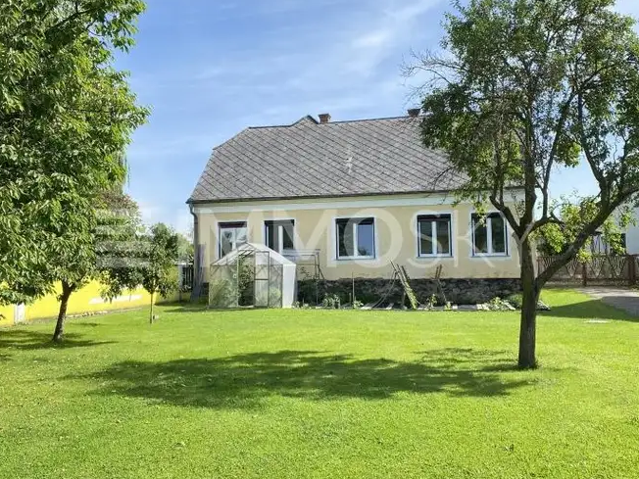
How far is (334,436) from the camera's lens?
5630mm

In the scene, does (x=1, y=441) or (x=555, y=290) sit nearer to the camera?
(x=1, y=441)

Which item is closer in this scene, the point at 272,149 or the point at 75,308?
the point at 75,308

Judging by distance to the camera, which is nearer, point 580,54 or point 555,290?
point 580,54

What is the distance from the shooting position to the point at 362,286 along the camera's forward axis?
22380 mm

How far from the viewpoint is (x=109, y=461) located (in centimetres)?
508

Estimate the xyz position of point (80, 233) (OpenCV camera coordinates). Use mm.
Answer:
(-3692, -91, 8867)

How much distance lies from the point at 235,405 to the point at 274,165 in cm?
1935

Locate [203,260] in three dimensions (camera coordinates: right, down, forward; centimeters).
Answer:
(-487, 86, 2402)

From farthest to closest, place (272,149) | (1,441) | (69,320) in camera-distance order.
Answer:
(272,149) > (69,320) > (1,441)

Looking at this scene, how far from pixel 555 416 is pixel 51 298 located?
1610 centimetres

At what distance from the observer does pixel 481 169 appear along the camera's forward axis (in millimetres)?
10153

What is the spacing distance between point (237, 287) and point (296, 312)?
11.4ft

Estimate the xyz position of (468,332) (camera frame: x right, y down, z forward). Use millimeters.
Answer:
(3453, 2151, 13248)

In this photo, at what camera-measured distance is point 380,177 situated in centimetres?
2309

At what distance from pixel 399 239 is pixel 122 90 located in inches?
566

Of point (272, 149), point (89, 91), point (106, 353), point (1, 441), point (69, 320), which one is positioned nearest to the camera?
point (1, 441)

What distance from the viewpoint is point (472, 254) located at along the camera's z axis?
2158cm

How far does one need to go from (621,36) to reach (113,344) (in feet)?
36.6

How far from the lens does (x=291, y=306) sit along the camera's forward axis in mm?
21038

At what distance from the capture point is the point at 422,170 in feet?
75.1

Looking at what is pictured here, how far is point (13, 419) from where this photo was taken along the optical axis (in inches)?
260

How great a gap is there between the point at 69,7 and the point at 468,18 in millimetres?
6070
